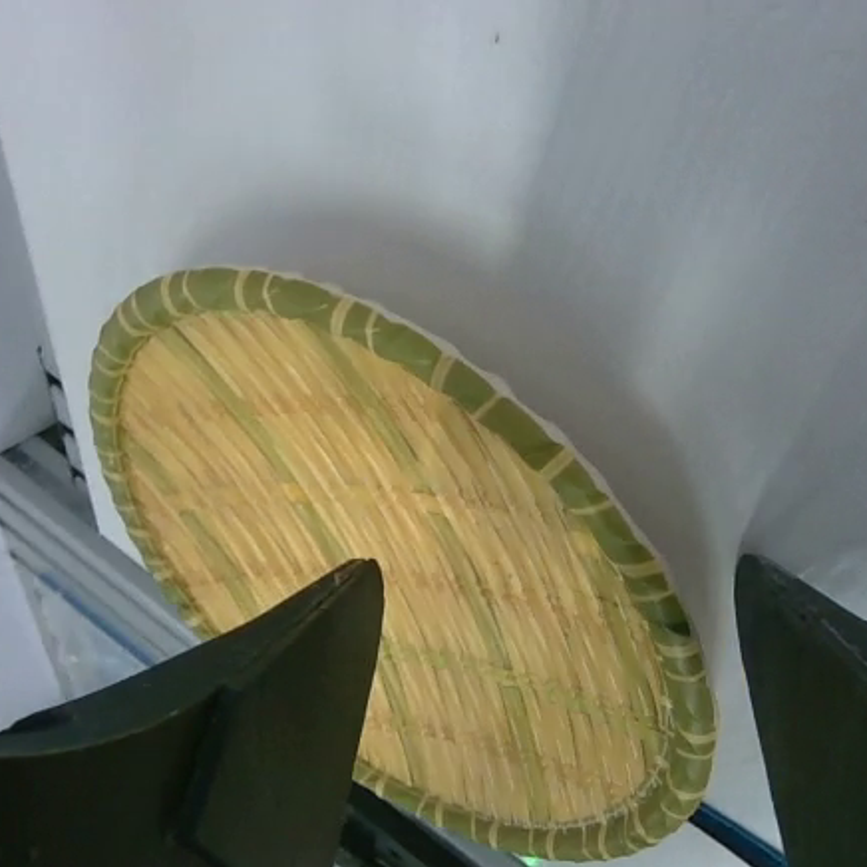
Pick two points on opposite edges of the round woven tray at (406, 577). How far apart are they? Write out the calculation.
Real size: about 16.6 cm
Opposite edges: (124, 303), (687, 816)
Apparent size = sqrt((687 - 124)^2 + (816 - 303)^2) = 762 px
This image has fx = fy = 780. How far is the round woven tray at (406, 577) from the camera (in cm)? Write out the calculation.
Depth = focal length * real size / apparent size = 780 * 16.6 / 762 = 17.0 cm
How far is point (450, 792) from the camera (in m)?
0.221
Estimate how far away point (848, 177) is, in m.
0.101
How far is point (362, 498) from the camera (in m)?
0.170
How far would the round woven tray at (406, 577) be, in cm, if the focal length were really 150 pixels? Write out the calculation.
Depth = focal length * real size / apparent size = 150 * 16.6 / 762 = 3.3 cm
